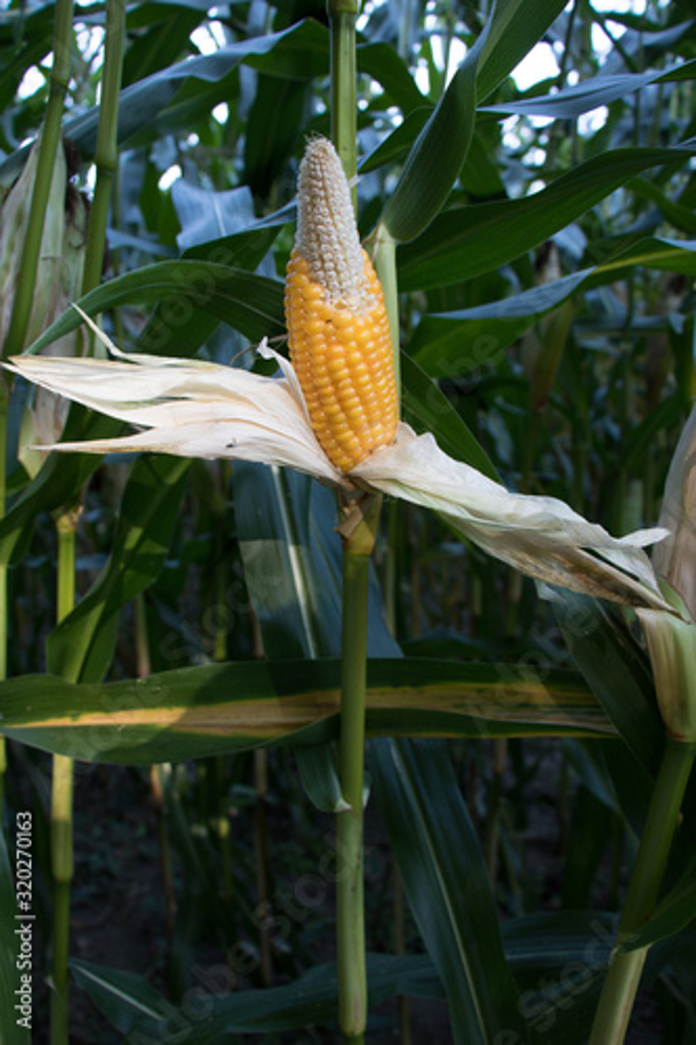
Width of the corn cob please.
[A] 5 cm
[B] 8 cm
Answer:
A
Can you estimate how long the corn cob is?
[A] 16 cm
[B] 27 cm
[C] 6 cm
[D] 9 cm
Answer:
A
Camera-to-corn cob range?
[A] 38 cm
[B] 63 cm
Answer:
B
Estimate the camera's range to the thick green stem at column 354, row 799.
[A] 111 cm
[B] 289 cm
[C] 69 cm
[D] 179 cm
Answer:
C
